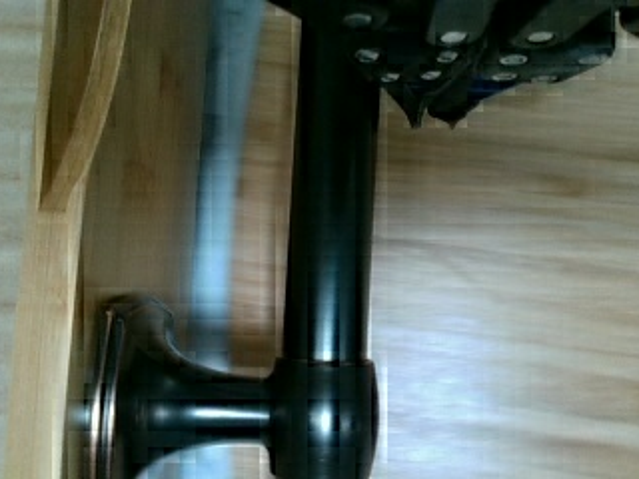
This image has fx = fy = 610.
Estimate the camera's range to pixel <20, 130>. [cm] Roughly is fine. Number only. 22
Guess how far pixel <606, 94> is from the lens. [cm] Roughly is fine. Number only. 21
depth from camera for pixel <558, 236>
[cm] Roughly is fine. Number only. 21
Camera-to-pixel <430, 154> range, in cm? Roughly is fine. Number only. 22
